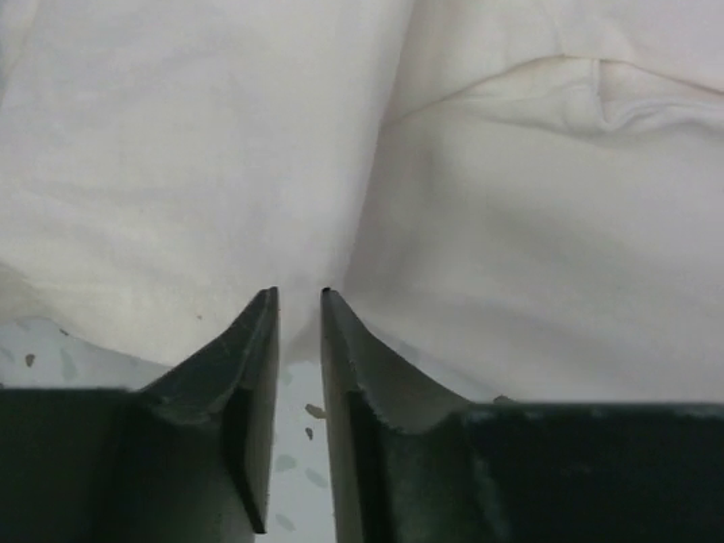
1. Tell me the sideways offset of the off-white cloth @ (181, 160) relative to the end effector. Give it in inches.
Roughly 1.7in to the left for the off-white cloth @ (181, 160).
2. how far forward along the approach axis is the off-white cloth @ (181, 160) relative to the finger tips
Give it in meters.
Something like 0.063m.
